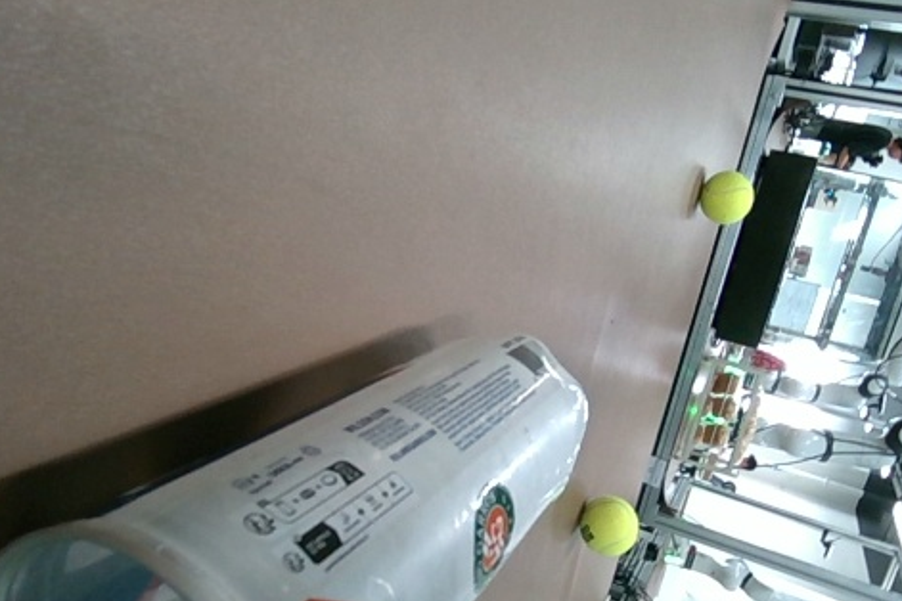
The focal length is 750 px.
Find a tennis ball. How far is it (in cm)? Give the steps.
Position in the image: (726, 196)
Edges: (726, 171), (726, 222)
Size in pixels = 222 - 171 = 51 px
Actual size ≈ 6.6 cm
Distance = focal length · actual size / size in pixels = 750 · 6.6 / 51 = 97.1 cm
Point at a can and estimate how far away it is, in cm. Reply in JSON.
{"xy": [315, 559], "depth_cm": 14.2}
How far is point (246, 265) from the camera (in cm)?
18.7
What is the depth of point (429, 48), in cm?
23.9
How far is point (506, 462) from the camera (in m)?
0.215
